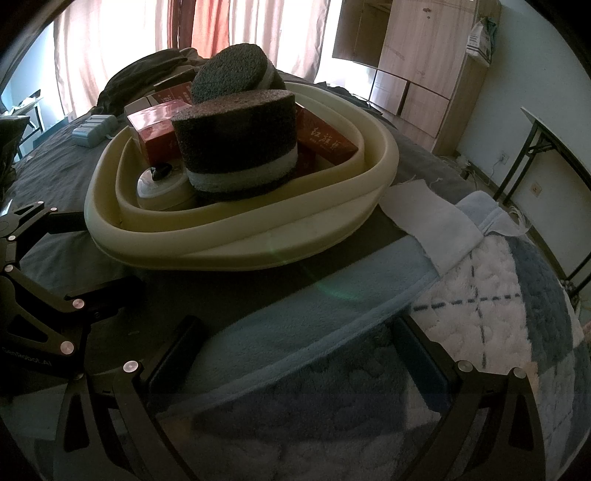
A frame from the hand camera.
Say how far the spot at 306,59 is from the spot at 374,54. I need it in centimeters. 65.0
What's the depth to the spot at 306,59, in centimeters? 168.9
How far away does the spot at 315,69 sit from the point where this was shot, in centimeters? 180.0
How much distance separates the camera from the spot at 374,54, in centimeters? 151.9
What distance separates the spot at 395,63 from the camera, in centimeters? 136.8
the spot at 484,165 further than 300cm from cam No.
